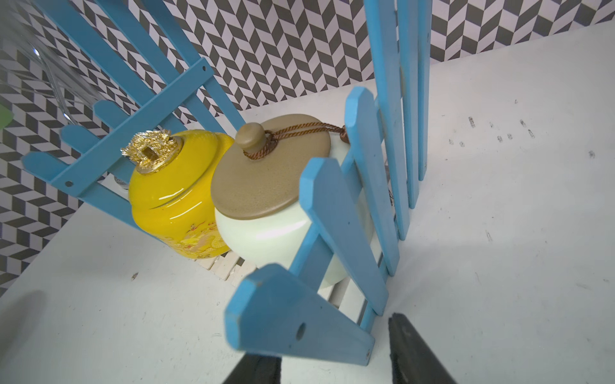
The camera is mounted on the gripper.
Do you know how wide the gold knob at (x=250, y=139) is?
approx. 2.0 centimetres
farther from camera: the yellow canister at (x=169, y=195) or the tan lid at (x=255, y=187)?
the yellow canister
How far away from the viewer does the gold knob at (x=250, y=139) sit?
approx. 14.9 centimetres
